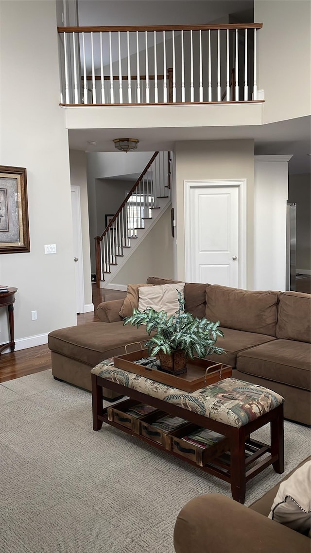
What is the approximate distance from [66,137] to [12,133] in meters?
0.72

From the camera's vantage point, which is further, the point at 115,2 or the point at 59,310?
the point at 115,2

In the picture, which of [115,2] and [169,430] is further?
[115,2]

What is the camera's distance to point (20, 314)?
498 centimetres

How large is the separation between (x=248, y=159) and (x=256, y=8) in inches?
74.5

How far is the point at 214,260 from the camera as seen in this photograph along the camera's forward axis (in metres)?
6.43

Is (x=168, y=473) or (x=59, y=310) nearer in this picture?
(x=168, y=473)

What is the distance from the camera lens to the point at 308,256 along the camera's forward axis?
11.7 m

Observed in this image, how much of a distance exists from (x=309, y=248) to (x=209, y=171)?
258 inches

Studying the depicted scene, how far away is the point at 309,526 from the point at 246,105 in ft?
16.9

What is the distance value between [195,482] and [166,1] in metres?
7.70

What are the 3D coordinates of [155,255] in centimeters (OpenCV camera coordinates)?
(0, -43, 861)

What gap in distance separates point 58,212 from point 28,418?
9.32 ft

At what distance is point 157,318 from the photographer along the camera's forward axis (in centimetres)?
258

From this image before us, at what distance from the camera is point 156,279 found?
179 inches

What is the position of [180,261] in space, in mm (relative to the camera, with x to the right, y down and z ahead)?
(374, -218, 6359)

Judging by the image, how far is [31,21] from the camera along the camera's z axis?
4.84m

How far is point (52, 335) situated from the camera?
3.83 m

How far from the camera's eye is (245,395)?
2195 millimetres

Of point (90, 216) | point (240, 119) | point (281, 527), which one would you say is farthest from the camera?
point (90, 216)

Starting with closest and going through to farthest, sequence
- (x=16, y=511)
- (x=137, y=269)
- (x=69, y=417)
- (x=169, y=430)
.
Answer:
(x=16, y=511) < (x=169, y=430) < (x=69, y=417) < (x=137, y=269)

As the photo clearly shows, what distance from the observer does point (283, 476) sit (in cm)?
230

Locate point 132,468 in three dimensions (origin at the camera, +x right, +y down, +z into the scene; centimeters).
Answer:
(-13, 108, 240)
